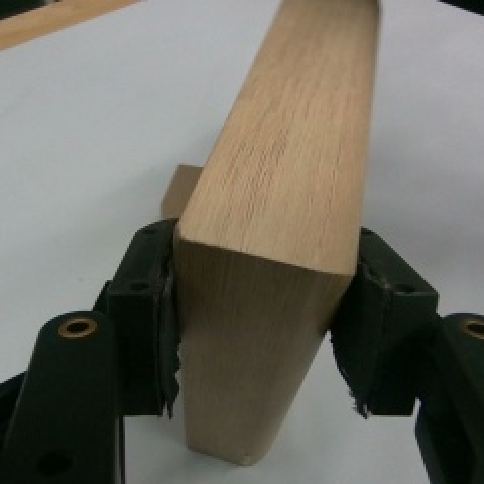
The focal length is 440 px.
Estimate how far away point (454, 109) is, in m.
0.306
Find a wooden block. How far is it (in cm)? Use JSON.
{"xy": [269, 224], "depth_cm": 7.8}
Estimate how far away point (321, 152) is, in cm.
9.1
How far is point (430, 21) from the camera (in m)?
0.397
